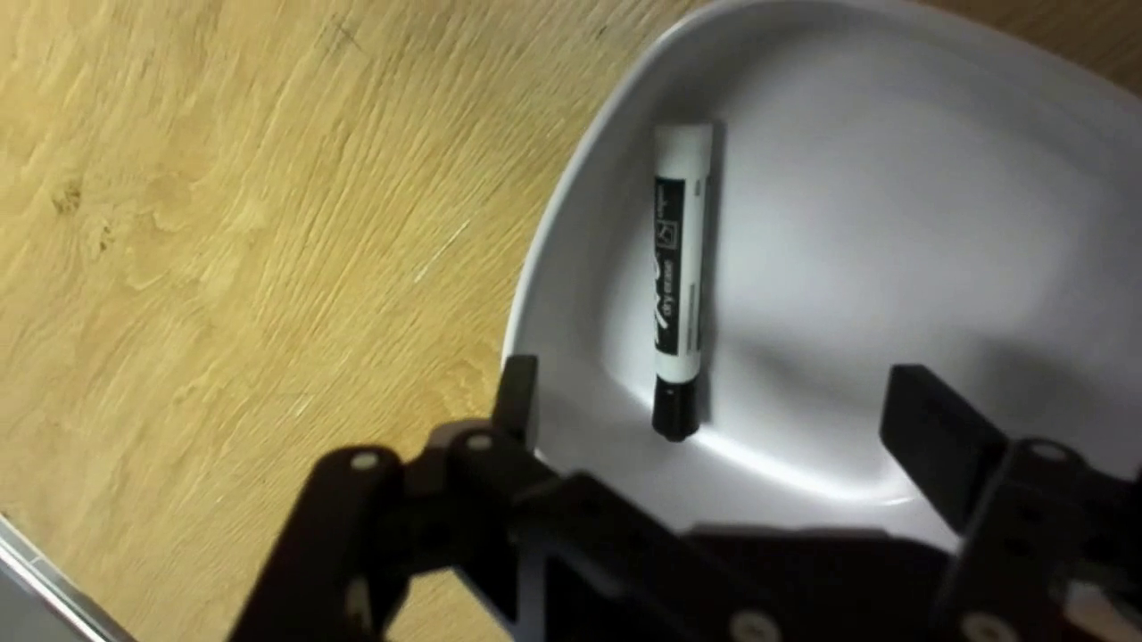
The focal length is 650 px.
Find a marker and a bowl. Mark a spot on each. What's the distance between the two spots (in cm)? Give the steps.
Marker: pixel (682, 268), depth ~ 22.6 cm
Bowl: pixel (857, 179), depth ~ 21.0 cm
Difference across the image ~ 6.0 cm
Depth difference = 22.6 - 21.0 = 1.6 cm
Straight-line distance = sqrt(difference across the image**2 + depth difference**2) = sqrt(6.0**2 + 1.6**2) = 6.2 cm
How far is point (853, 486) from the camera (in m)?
0.250
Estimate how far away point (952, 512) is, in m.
0.132
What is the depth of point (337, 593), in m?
0.081
